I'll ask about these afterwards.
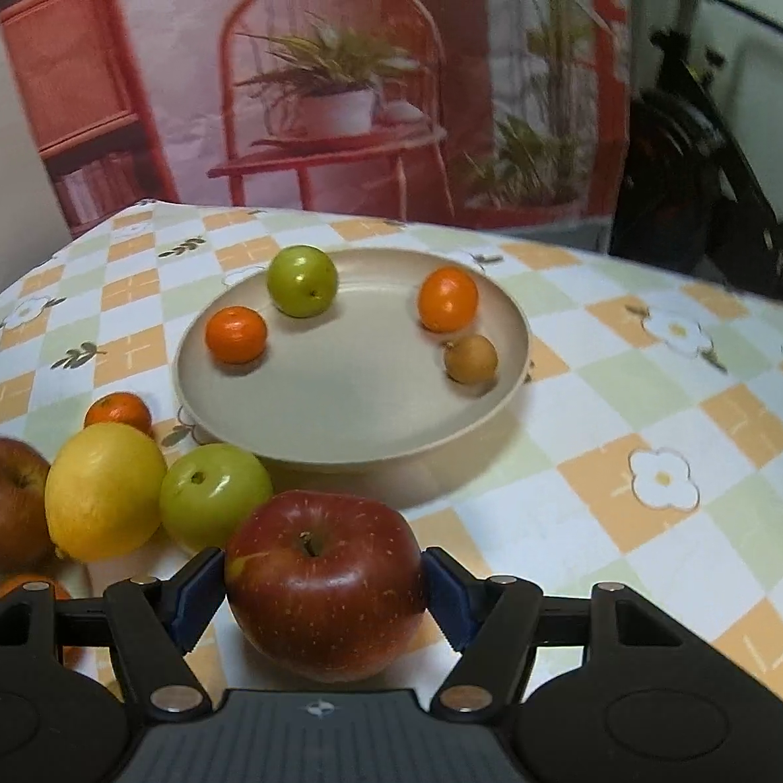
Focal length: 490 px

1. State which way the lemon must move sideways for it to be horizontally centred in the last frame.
Right.
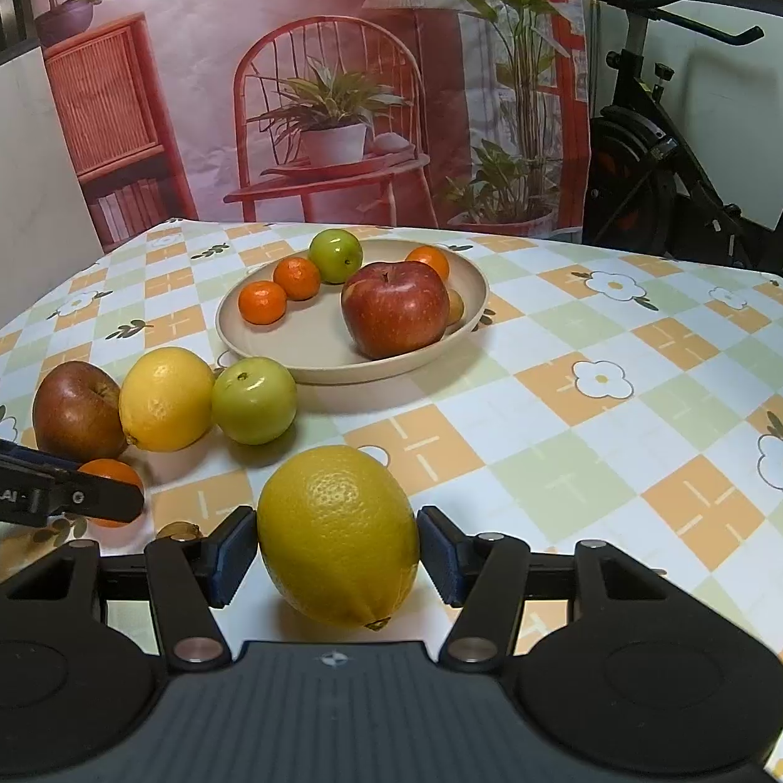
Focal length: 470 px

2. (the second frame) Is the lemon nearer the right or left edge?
Left.
